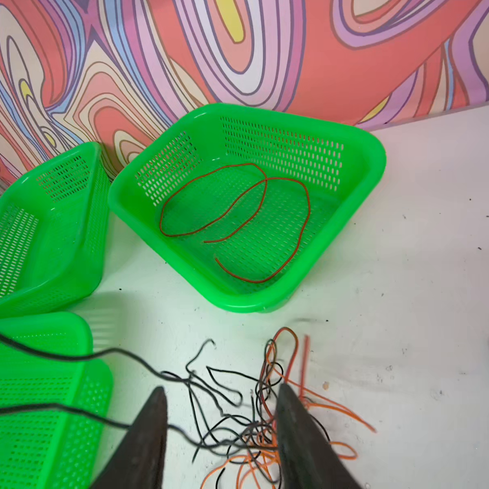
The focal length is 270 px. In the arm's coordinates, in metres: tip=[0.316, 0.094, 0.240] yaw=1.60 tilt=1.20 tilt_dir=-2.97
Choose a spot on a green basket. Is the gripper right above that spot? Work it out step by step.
Green basket: pixel (331, 155)
Going straight down, the gripper lands at: (298, 458)
Gap right in the picture: about 0.114 m
Gap up in the picture: about 0.303 m
Picture right, in the arm's axes = (cos(yaw), sin(yaw)) = (cos(1.60), sin(1.60)) = (-0.029, 1.000)
Picture up, in the arm's axes = (-sin(yaw), cos(yaw)) = (-1.000, -0.029)
Move = gap right * picture right + gap up * picture up = 0.114 * (-0.029, 1.000) + 0.303 * (-1.000, -0.029) = (-0.306, 0.105) m
Target = tip + move = (0.316, 0.094) + (-0.306, 0.105) = (0.010, 0.199) m
Length of the move = sqrt((-0.306)^2 + 0.105^2) = 0.324 m
Lined up (within 0.02 m)? 0.324 >= 0.02, so no
